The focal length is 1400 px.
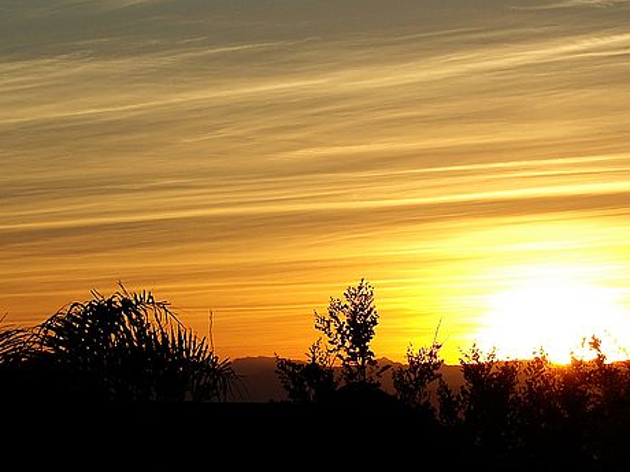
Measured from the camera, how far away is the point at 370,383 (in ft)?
75.1

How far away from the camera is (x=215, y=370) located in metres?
19.0

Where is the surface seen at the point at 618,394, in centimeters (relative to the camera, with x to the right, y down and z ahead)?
(636, 333, 2951)

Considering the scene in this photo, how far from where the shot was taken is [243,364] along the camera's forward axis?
72.5 feet

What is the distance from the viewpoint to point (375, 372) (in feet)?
106

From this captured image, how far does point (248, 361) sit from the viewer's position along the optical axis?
89.2 feet

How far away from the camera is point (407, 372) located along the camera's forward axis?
103 feet

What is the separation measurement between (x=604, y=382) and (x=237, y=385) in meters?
13.7

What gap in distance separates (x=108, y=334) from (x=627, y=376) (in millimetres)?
15822

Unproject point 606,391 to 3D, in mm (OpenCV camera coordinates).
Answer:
(6172, 3314, 29866)

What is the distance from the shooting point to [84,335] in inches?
686

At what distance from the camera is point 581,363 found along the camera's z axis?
32.2 meters

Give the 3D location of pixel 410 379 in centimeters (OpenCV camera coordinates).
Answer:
(210, 318, 3097)

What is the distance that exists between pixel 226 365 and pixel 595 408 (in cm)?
1209

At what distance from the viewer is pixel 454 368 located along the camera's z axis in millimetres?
33320
